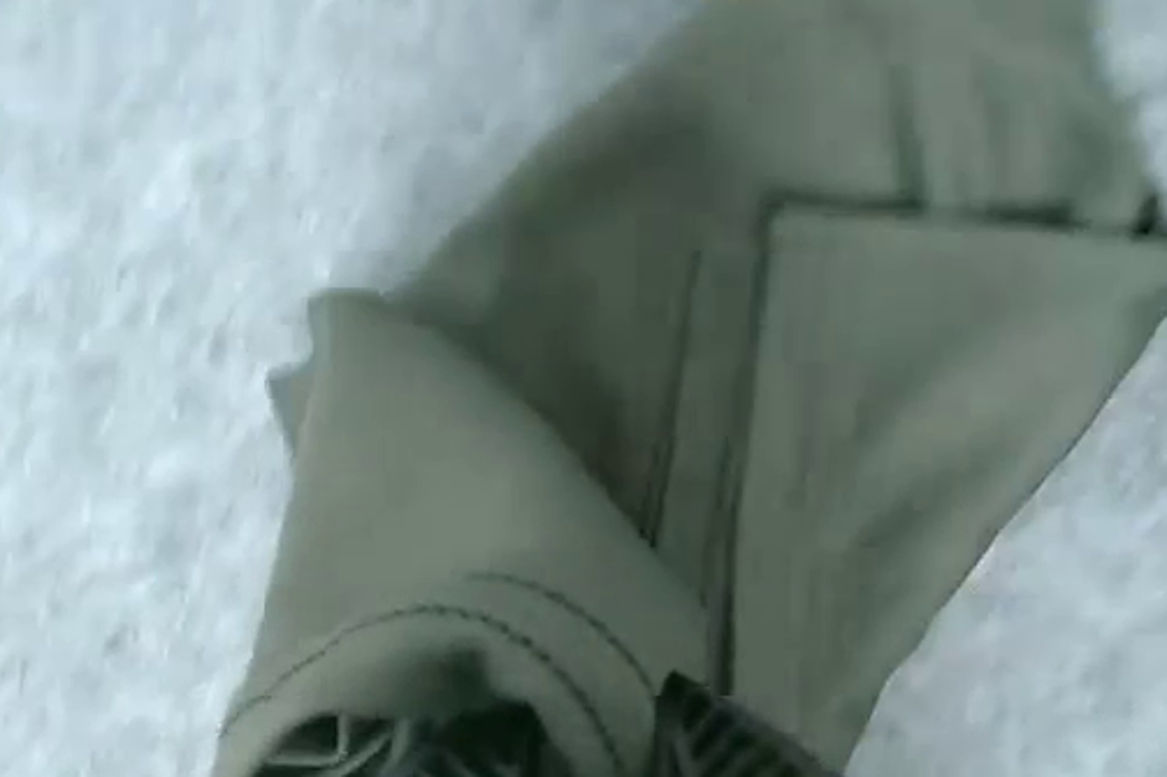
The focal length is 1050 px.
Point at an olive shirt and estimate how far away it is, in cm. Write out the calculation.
Pixel: (711, 404)
Edge pixels: (420, 274), (917, 639)
Size in the image = √((917 - 420)² + (639 - 274)²) = 617 px
Physical size ≈ 12.6 cm
Distance from the camera = focal length × physical size / size in the image = 1050 × 12.6 / 617 = 21.4 cm
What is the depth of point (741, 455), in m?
0.21
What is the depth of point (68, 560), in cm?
24.9
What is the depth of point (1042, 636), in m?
0.23
